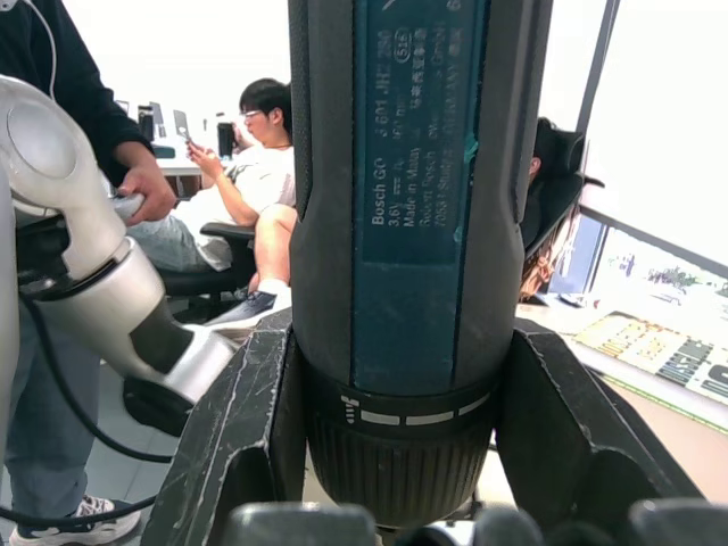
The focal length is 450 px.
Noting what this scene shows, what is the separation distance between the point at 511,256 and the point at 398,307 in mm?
18

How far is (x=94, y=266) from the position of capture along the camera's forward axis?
0.833 ft

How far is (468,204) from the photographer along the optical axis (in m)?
0.061

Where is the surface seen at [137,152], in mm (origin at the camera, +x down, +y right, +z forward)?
(-192, -383, 743)

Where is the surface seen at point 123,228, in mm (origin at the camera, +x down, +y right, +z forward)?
(-25, -150, 274)

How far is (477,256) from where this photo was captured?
64mm

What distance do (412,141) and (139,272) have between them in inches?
10.24

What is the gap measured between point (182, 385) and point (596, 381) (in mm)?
273

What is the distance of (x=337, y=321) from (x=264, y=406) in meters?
0.016

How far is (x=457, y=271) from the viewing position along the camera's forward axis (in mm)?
64

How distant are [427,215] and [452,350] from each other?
0.84 inches

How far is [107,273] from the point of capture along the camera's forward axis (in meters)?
0.259

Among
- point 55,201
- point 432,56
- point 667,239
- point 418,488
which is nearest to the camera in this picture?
point 432,56

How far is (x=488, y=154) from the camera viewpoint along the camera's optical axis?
2.37 inches

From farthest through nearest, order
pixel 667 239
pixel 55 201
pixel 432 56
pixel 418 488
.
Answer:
pixel 667 239 → pixel 55 201 → pixel 418 488 → pixel 432 56

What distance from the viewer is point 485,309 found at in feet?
0.222

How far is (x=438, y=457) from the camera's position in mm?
77

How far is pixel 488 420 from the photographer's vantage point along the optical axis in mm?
82

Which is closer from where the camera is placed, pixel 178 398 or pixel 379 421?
pixel 379 421

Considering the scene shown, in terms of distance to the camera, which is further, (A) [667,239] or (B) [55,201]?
(A) [667,239]

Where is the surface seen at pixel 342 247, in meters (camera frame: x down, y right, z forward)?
(-0.003, -0.003, 0.064)

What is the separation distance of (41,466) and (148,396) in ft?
2.721

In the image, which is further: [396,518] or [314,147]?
[396,518]
